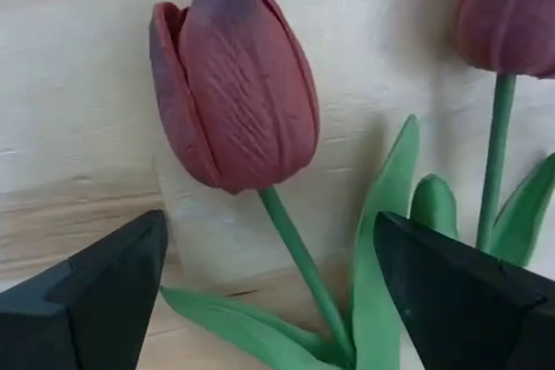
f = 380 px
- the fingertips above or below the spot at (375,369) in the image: above
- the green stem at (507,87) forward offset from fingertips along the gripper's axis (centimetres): 0.5
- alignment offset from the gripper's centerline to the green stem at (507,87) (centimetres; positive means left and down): -6.2, -3.9
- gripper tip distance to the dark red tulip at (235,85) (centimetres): 5.1
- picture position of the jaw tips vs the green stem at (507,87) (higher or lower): lower
